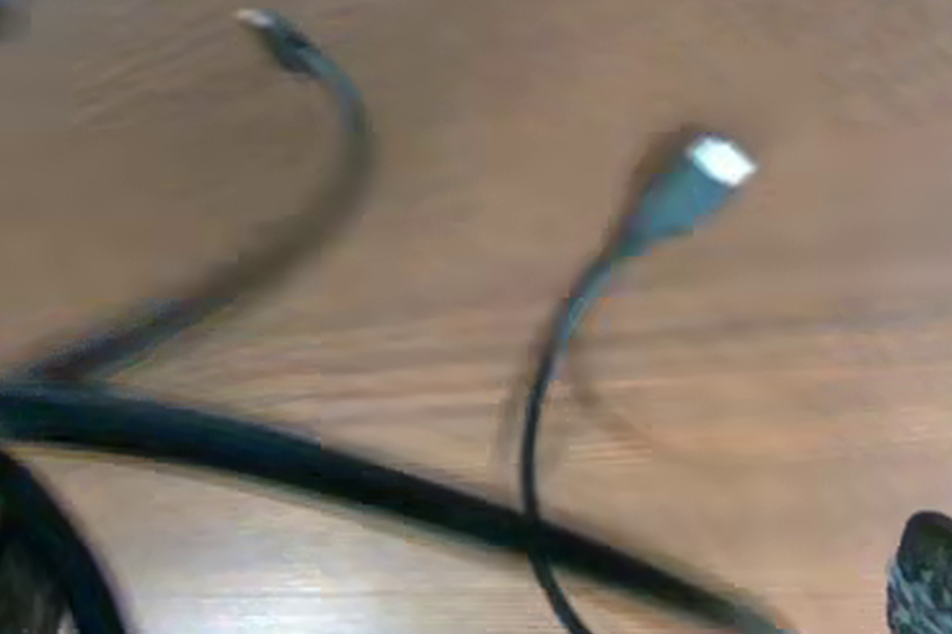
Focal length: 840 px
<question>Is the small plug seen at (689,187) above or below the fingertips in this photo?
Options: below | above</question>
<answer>above</answer>
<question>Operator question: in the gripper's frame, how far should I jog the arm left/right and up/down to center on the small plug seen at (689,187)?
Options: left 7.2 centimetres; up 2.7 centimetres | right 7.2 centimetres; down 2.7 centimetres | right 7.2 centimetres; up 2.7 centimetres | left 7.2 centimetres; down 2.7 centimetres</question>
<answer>right 7.2 centimetres; down 2.7 centimetres</answer>
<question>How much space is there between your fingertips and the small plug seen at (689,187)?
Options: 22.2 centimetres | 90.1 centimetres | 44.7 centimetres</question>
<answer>22.2 centimetres</answer>
